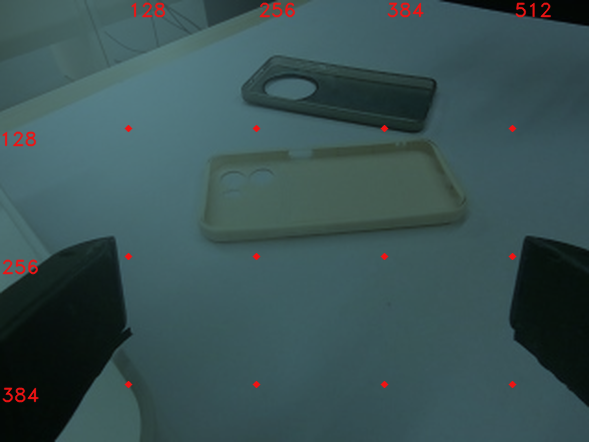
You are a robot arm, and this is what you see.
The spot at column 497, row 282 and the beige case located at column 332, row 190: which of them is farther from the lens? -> beige case located at column 332, row 190
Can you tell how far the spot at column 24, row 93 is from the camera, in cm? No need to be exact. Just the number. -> 192
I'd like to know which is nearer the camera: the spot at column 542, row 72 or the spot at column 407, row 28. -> spot at column 542, row 72
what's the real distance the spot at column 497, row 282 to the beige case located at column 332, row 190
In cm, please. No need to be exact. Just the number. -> 12
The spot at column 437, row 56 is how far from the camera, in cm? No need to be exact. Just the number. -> 42
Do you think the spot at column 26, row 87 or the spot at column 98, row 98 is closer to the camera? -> spot at column 98, row 98
